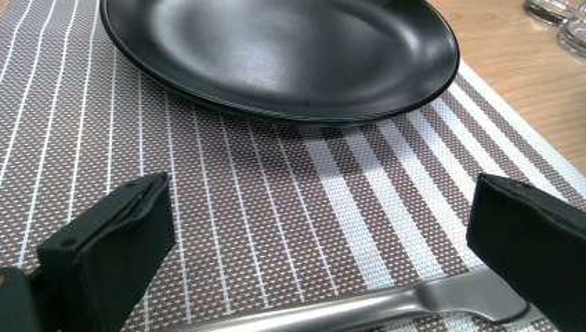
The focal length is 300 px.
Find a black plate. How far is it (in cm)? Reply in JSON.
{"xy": [277, 56], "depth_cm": 18.9}
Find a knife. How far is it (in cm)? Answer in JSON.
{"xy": [360, 314], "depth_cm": 10.4}
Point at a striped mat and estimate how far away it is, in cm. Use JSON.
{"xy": [242, 201], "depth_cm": 12.7}
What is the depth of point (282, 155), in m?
0.145
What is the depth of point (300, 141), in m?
0.153
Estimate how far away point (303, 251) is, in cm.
11.8
